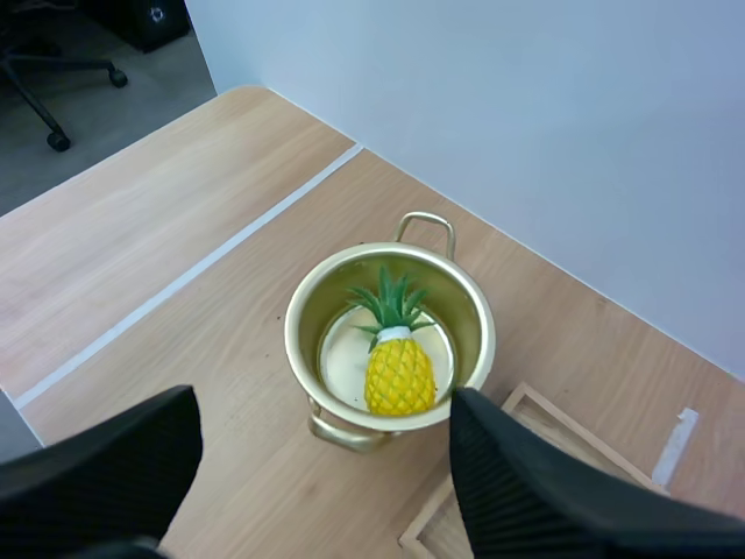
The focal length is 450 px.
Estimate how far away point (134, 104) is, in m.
1.757
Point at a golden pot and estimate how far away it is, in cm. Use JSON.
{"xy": [456, 303], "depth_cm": 39.0}
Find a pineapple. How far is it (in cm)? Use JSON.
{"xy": [399, 377], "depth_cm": 33.6}
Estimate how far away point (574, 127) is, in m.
0.363
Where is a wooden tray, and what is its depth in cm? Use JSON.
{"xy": [435, 535], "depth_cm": 33.1}
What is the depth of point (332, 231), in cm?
50.0
